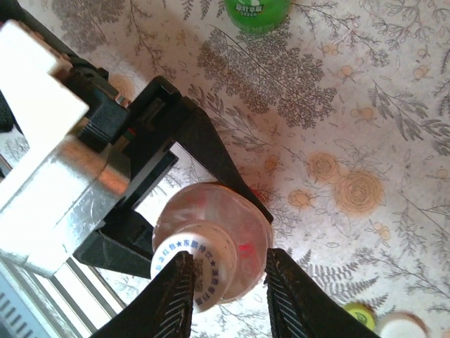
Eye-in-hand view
If I tell a helper to swap the green bottle @ <255, 17> with the yellow-green cap @ <363, 313>, in which direction would they carry the yellow-green cap @ <363, 313> across the image, right or left? Answer: Left
To centre the white cap @ <397, 324>, which direction would be counterproductive to pan, right or left? Answer: Left
To decrease the gap between the white cap @ <397, 324> and the green bottle @ <255, 17> by moving only the white cap @ <397, 324>, do I sweep it right or left in the image? Answer: Left
